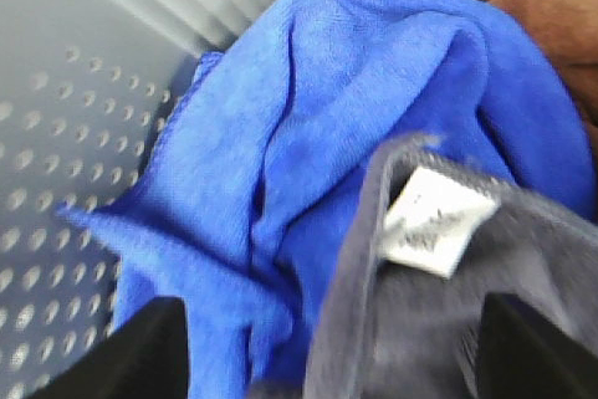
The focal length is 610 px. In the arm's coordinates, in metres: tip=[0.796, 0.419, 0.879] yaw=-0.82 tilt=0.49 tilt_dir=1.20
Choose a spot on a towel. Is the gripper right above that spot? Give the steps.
Towel: at (433, 354)
Where the gripper would land: (359, 313)
Error right in the picture ≈ 0.019 m
Error up in the picture ≈ -0.012 m
Picture right, in the arm's axes = (cos(yaw), sin(yaw)) = (cos(-0.82), sin(-0.82)) = (0.682, -0.731)
Picture up, in the arm's axes = (-sin(yaw), cos(yaw)) = (0.731, 0.682)
Move = error right × picture right + error up × picture up = 0.019 × (0.682, -0.731) + (-0.012) × (0.731, 0.682) = (0.004, -0.022) m
New position = tip + move = (0.796, 0.419) + (0.004, -0.022) = (0.800, 0.397) m
Distance to move = √(0.004² + (-0.022)²) = 0.022 m
Lined up (within 0.02 m)? 0.022 ≥ 0.02, so no
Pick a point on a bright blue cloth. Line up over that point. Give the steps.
Bright blue cloth: at (346, 118)
Where the gripper would land: (359, 313)
Error right in the picture ≈ -0.010 m
Error up in the picture ≈ 0.056 m
Picture right, in the arm's axes = (cos(yaw), sin(yaw)) = (cos(-0.82), sin(-0.82)) = (0.682, -0.731)
Picture up, in the arm's axes = (-sin(yaw), cos(yaw)) = (0.731, 0.682)
Move = error right × picture right + error up × picture up = -0.010 × (0.682, -0.731) + 0.056 × (0.731, 0.682) = (0.034, 0.046) m
New position = tip + move = (0.796, 0.419) + (0.034, 0.046) = (0.830, 0.465) m
Distance to move = √(0.034² + 0.046²) = 0.057 m
Lined up before moving (within 0.02 m)? 0.057 ≥ 0.02, so no
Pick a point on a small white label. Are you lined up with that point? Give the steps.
Small white label: at (433, 225)
Where the gripper would land: (359, 313)
Error right in the picture ≈ 0.018 m
Error up in the picture ≈ 0.023 m
Picture right, in the arm's axes = (cos(yaw), sin(yaw)) = (cos(-0.82), sin(-0.82)) = (0.682, -0.731)
Picture up, in the arm's axes = (-sin(yaw), cos(yaw)) = (0.731, 0.682)
Move = error right × picture right + error up × picture up = 0.018 × (0.682, -0.731) + 0.023 × (0.731, 0.682) = (0.029, 0.003) m
New position = tip + move = (0.796, 0.419) + (0.029, 0.003) = (0.825, 0.422) m
Distance to move = √(0.029² + 0.003²) = 0.029 m
Lined up (within 0.02 m)? 0.029 ≥ 0.02, so no
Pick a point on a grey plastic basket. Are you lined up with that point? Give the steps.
Grey plastic basket: at (47, 95)
Where the gripper would land: (359, 313)
Error right in the picture ≈ -0.081 m
Error up in the picture ≈ 0.055 m
Picture right, in the arm's axes = (cos(yaw), sin(yaw)) = (cos(-0.82), sin(-0.82)) = (0.682, -0.731)
Picture up, in the arm's axes = (-sin(yaw), cos(yaw)) = (0.731, 0.682)
Move = error right × picture right + error up × picture up = -0.081 × (0.682, -0.731) + 0.055 × (0.731, 0.682) = (-0.015, 0.097) m
New position = tip + move = (0.796, 0.419) + (-0.015, 0.097) = (0.781, 0.516) m
Distance to move = √((-0.015)² + 0.097²) = 0.098 m
Lined up (within 0.02 m)? 0.098 ≥ 0.02, so no
